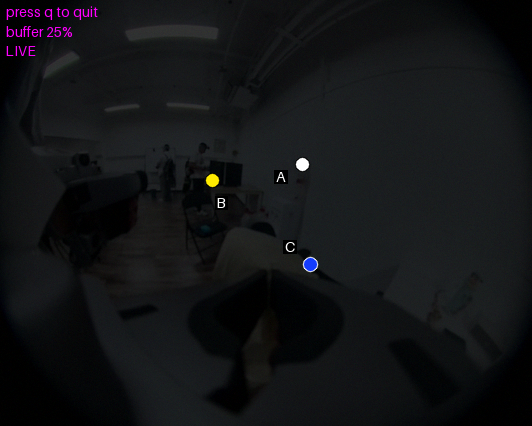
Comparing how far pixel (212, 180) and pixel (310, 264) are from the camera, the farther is pixel (212, 180).
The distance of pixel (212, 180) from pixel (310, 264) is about 6.7 ft.
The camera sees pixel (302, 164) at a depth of 4.4 ft.
